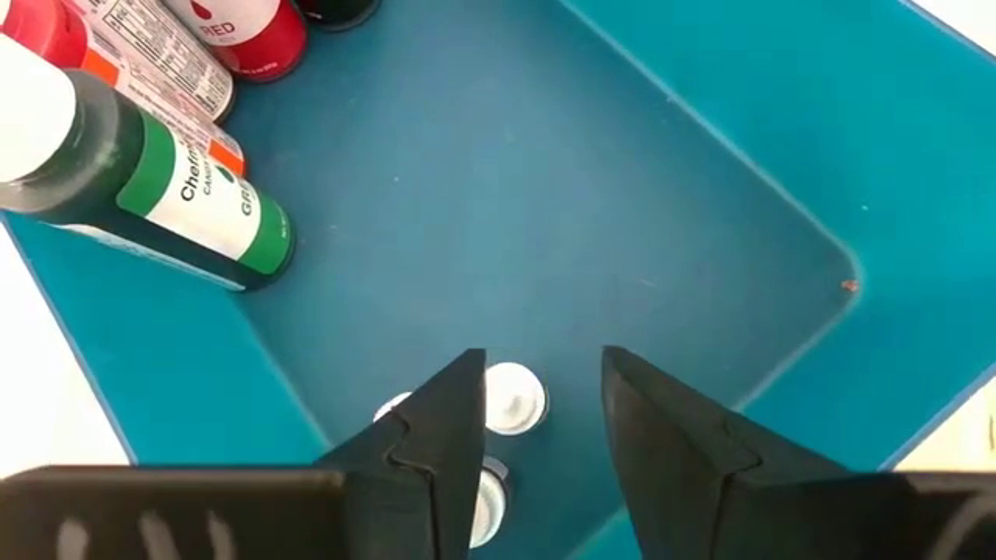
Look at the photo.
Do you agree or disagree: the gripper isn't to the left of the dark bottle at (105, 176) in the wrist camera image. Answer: agree
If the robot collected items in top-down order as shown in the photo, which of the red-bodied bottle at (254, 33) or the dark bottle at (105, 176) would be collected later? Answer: the dark bottle
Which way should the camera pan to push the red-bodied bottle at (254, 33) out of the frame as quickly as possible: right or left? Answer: right
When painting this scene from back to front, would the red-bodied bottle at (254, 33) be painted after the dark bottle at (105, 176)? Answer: no
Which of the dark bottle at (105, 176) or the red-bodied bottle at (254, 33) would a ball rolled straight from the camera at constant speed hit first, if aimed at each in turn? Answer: the dark bottle
